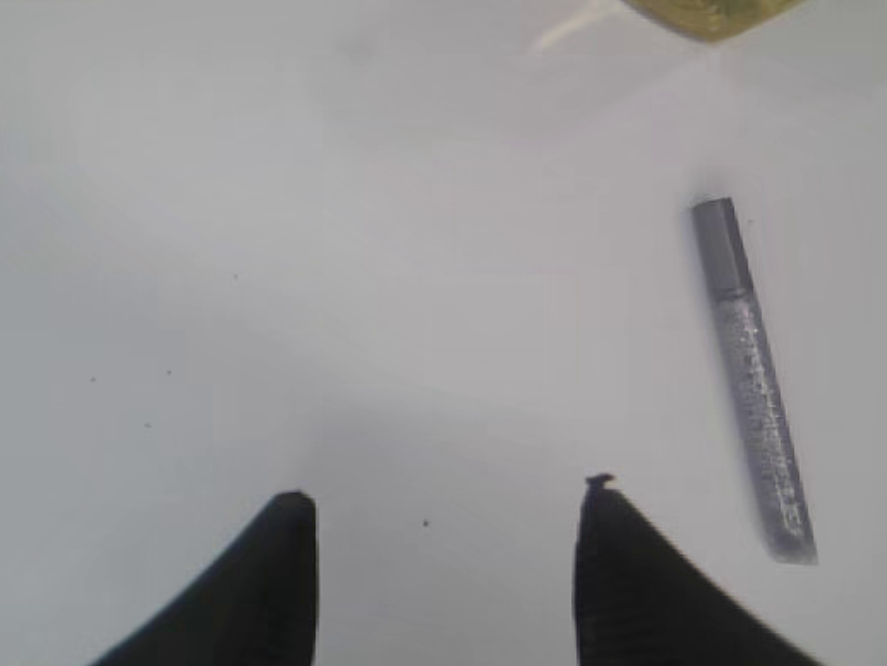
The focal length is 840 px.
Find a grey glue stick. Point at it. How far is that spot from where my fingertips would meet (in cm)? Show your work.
Where the fingertips would meet: pixel (448, 552), depth ≈ 12.0 cm
Grey glue stick: pixel (754, 376), depth ≈ 28.1 cm
Forward = object depth - fingertip depth = 28.1 - 12.0 = 16.1 cm
Right of the fingertips ≈ 10.4 cm
Down from the fingertips ≈ -1.6 cm
Distance = √(forward² + right² + down²) = √(16.1² + 10.4² + (-1.6)²) = 19.2 cm
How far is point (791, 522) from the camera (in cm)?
28.3
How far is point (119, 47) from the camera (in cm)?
24.6
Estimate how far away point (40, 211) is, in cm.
24.4
